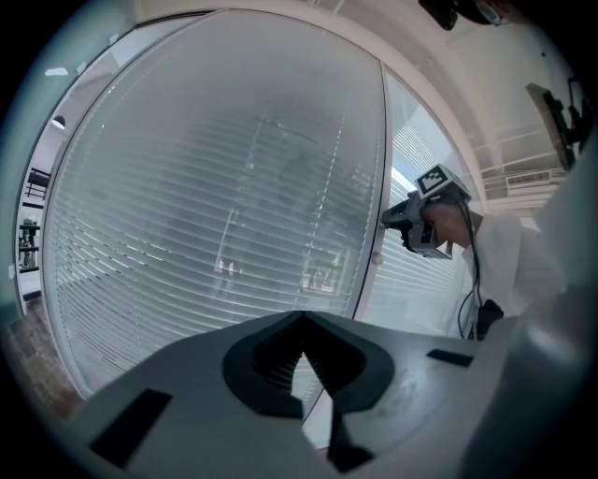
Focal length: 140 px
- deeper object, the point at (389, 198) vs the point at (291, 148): the point at (389, 198)
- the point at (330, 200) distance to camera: 0.328 metres
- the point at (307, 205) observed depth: 0.311 metres
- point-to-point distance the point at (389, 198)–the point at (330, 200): 0.188 metres
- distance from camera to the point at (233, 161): 0.258 metres
